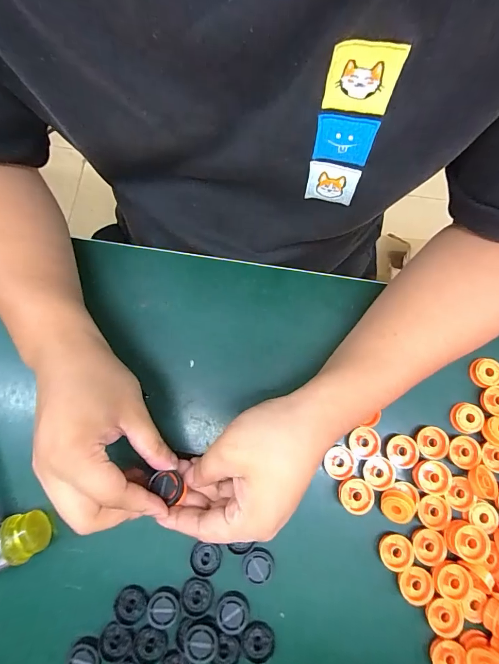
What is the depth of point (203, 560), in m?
0.287
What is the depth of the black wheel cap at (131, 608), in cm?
28.5
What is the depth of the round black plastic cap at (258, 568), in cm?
28.3
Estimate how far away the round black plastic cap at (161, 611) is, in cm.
28.0
